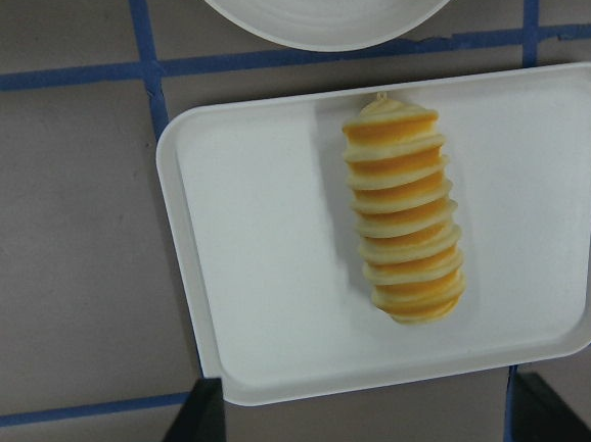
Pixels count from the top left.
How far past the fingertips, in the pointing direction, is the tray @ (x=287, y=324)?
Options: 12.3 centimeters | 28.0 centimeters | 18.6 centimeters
18.6 centimeters
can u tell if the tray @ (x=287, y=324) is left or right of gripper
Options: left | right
left
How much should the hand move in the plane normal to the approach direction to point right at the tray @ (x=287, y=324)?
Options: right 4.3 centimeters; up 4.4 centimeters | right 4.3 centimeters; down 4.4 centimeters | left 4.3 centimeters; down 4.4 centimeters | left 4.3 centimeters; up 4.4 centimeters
left 4.3 centimeters; down 4.4 centimeters
